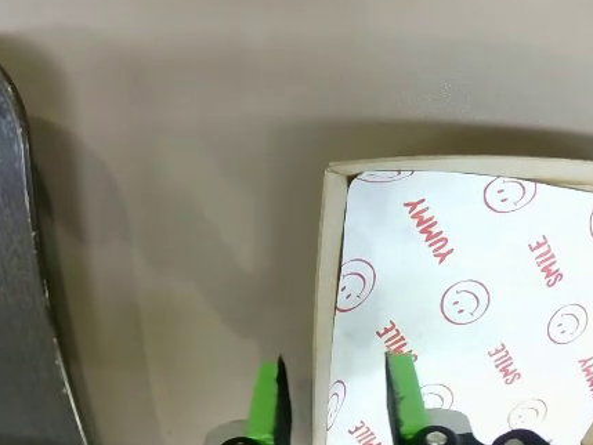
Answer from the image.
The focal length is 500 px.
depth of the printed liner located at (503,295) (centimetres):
16
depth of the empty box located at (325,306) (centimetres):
15
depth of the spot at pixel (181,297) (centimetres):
17
